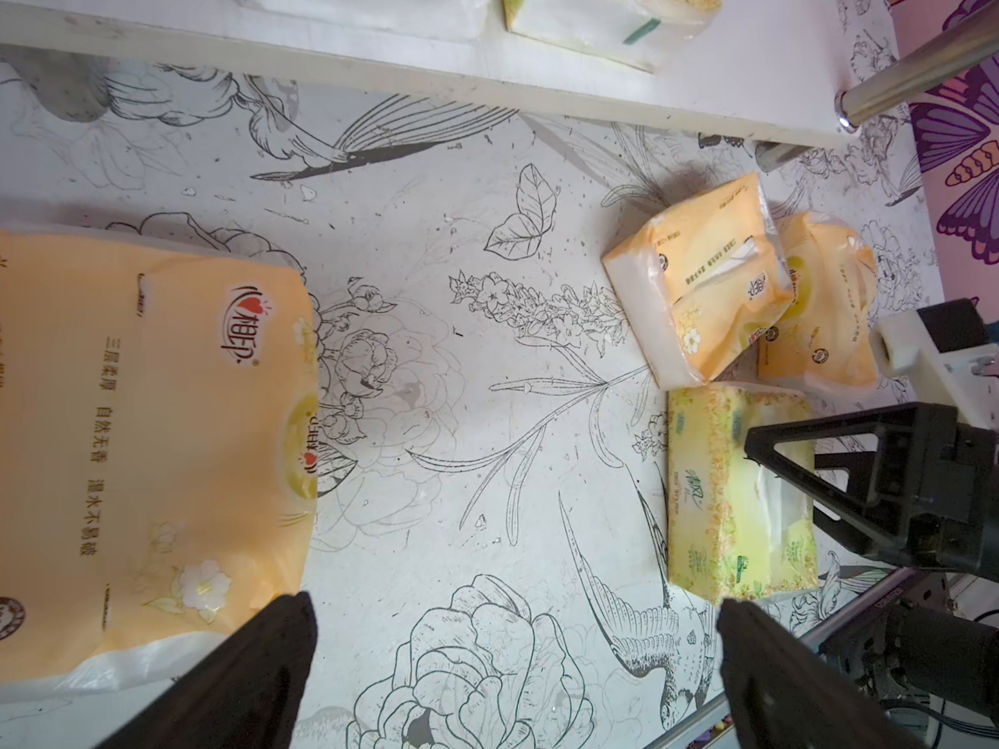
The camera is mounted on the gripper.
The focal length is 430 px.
How much up-down offset separates the lone orange pack from the TCP's approach line in the tool frame? (Unit: meters)
Answer: up: 0.007 m
How far does the hand have to reach forward to get level with the lone orange pack? (Unit: meters)
Answer: 0.049 m
Which way must you shift to be aligned with the lone orange pack: left or right?
Answer: left
